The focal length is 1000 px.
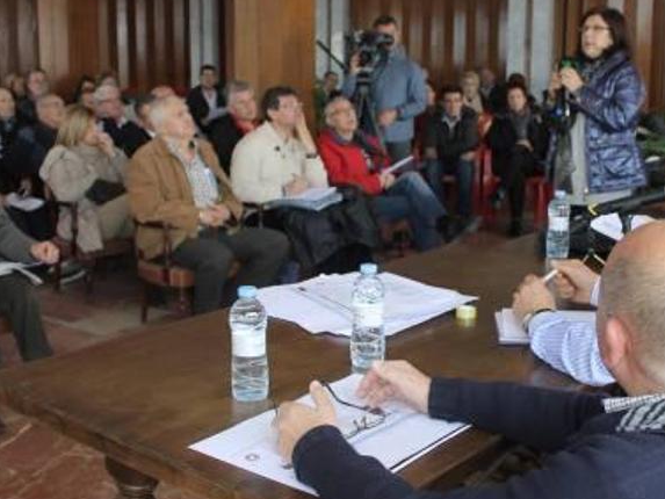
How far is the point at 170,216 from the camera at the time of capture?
180 inches

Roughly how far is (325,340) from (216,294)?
242 cm

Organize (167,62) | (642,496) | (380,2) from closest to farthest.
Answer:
1. (642,496)
2. (380,2)
3. (167,62)

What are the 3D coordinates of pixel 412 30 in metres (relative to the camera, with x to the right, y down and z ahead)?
(1.07, -2.93, 13.38)

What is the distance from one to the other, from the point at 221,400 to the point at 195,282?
9.09 ft

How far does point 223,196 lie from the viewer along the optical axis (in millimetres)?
5022

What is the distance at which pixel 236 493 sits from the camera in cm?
149

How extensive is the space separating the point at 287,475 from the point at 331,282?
1.13m

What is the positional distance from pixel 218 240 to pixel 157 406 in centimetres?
294

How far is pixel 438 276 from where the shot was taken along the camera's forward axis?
2778mm

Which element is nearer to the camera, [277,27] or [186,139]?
[186,139]

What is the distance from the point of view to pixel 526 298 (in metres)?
2.29

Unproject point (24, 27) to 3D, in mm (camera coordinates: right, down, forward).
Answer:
(-5033, -3645, 16790)

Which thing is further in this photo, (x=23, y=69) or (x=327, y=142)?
(x=23, y=69)

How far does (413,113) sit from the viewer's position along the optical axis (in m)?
6.87

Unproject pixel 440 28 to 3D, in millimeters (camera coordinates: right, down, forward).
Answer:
(1421, -2911, 13136)

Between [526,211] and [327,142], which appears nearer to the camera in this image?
[327,142]

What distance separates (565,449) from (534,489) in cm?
13

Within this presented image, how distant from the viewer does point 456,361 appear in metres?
2.06

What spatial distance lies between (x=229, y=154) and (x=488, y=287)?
359 cm

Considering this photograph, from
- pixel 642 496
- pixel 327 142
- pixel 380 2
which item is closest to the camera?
pixel 642 496

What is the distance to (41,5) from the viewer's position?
27.4 ft

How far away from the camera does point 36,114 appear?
6.82m
